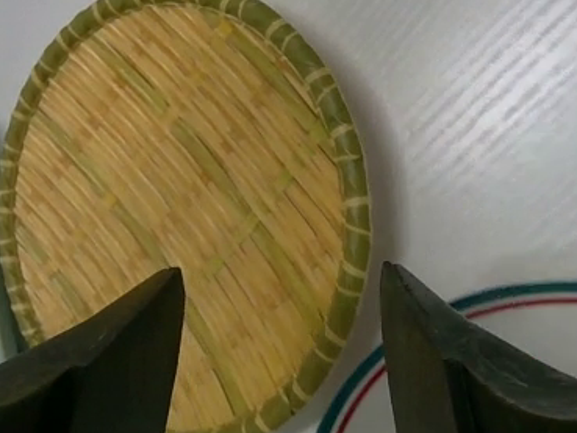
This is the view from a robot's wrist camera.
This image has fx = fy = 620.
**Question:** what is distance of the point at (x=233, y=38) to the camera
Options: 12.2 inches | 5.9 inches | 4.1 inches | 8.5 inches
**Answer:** 8.5 inches

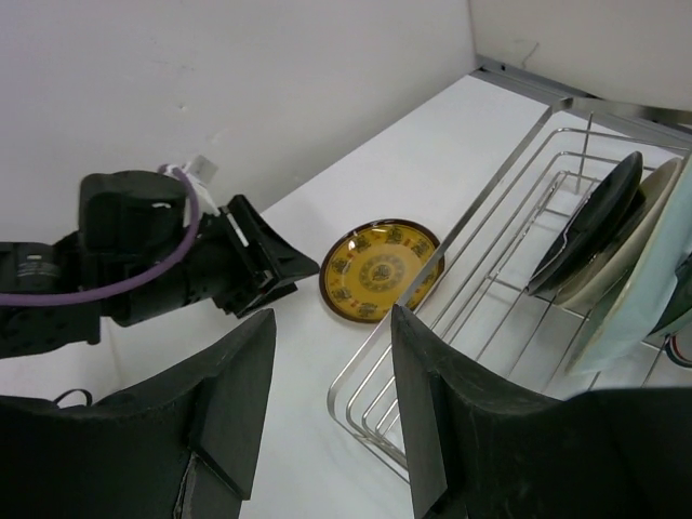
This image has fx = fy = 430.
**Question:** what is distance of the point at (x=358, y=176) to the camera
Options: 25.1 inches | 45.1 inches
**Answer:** 25.1 inches

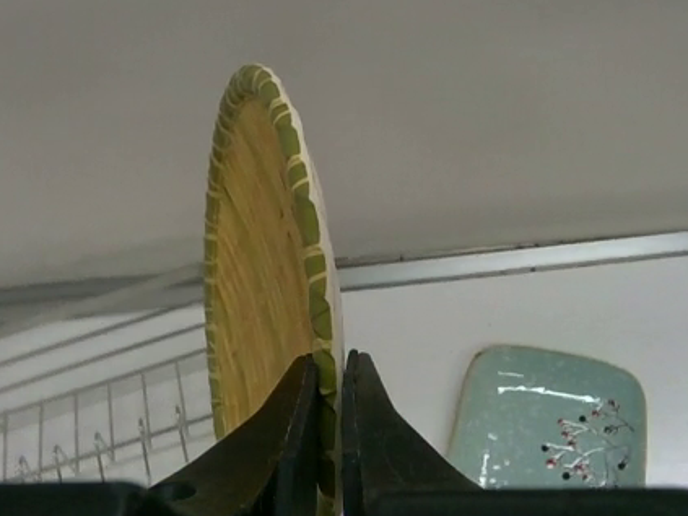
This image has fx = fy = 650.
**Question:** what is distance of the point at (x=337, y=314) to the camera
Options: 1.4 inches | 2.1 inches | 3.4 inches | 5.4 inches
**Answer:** 5.4 inches

